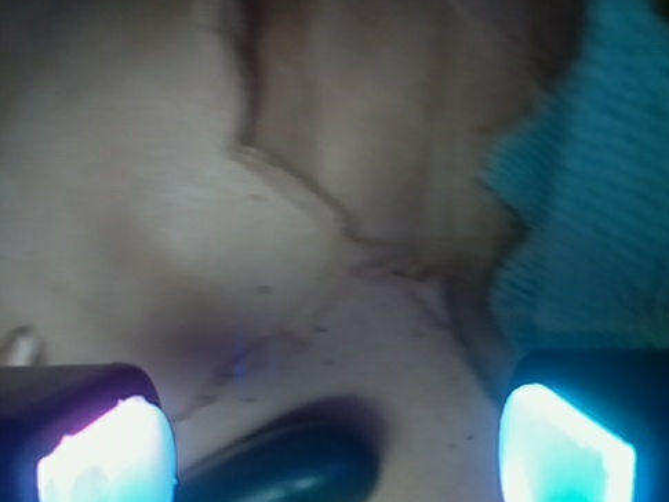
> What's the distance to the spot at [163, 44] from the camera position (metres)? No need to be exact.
0.09 m
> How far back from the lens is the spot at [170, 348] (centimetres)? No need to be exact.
10 cm
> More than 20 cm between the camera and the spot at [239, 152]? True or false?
false
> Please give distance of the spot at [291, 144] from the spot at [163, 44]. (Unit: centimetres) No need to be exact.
3 cm
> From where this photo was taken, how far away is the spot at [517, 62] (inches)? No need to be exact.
4 in
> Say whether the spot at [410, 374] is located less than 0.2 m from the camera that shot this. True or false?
true
